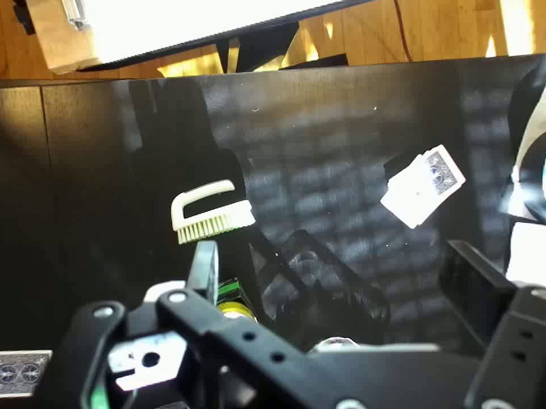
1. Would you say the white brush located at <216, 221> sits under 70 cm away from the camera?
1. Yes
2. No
1.
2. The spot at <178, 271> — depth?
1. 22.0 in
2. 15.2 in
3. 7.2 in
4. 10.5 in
1.
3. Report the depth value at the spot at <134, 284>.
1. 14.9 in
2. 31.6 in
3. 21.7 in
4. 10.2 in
3.
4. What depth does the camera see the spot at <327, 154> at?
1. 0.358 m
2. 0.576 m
2.
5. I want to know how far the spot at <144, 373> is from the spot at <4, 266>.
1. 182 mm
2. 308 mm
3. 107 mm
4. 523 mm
4.
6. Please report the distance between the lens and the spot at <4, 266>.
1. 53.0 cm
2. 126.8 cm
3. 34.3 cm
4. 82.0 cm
1.
